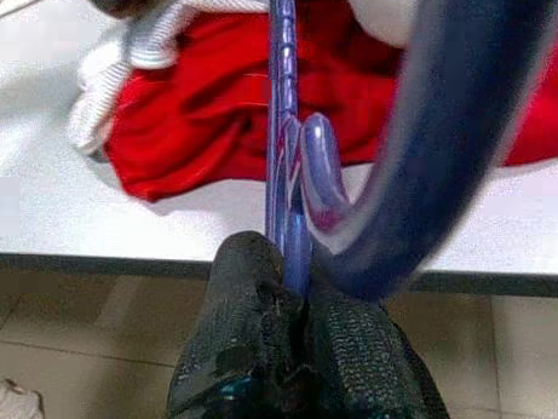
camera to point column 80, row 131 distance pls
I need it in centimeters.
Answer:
I'd estimate 31.5 centimeters.
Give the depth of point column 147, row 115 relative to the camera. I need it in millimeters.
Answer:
I'd say 278 millimeters.
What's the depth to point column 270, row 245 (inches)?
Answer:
I'd say 3.4 inches.
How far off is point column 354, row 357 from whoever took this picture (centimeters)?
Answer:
Point column 354, row 357 sits about 6.0 centimeters away.
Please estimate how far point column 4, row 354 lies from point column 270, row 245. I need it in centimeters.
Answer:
It's about 116.0 centimeters.
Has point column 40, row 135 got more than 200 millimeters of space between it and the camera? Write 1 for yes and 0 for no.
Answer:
1
